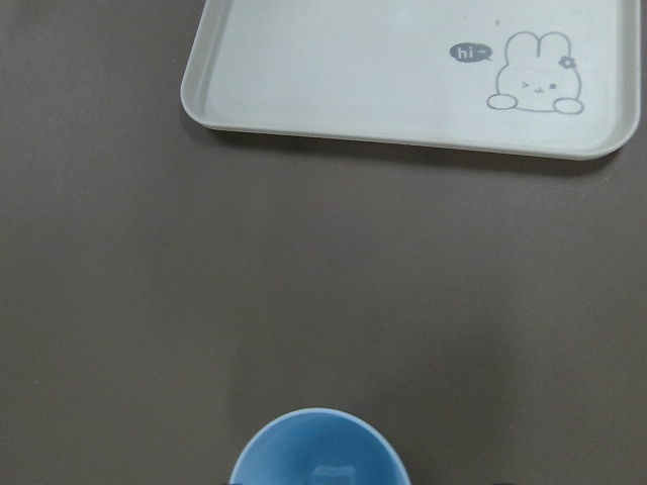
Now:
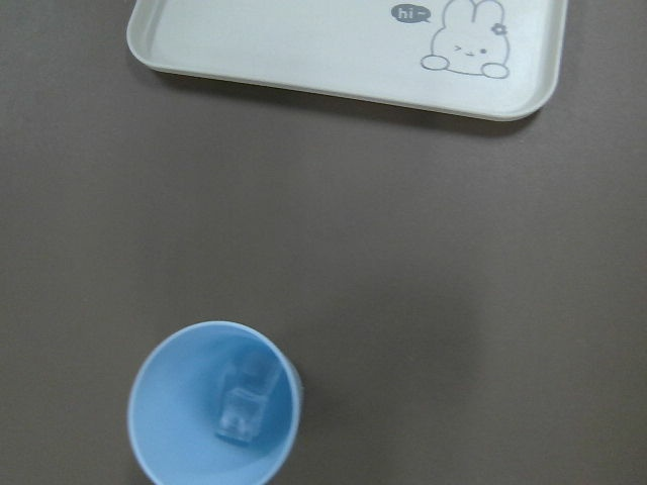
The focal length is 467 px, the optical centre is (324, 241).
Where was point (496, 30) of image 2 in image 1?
[564, 64]
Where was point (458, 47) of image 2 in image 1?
[525, 84]
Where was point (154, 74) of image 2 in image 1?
[210, 132]
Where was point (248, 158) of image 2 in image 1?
[313, 213]
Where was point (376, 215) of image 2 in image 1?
[455, 268]
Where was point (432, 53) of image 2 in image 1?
[497, 91]
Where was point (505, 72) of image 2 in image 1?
[580, 107]
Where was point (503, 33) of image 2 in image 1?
[572, 66]
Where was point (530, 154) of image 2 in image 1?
[616, 193]
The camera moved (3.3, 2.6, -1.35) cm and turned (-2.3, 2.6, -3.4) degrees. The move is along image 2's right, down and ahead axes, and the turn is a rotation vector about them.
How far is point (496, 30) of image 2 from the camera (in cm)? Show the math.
Match in image 1: (564, 64)
Lens distortion: small
With the camera's turn undone = (564, 64) rotated by (2.3, -2.6, 3.4) degrees = (552, 60)
Shift in x = 552 - 496 = 56 px
Pixels from centre = 552 - 324 = 228 px
Depth = (focal length * move right - pixels from centre * move ahead) / shift = (467 * 3.3 - 228 * (-1.35)) / 56 = (1541.1 - (-307.8)) / 56 = 1848.9 / 56 = 33.0 cm
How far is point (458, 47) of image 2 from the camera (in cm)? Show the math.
Match in image 1: (525, 84)
Lens distortion: small
With the camera's turn undone = (525, 84) rotated by (2.3, -2.6, 3.4) degrees = (512, 78)
Shift in x = 512 - 458 = 54 px
Pixels from centre = 512 - 324 = 188 px
Depth = (focal length * move right - pixels from centre * move ahead) / shift = (467 * 3.3 - 188 * (-1.35)) / 54 = (1541.1 - (-253.8)) / 54 = 1794.9 / 54 = 33.2 cm
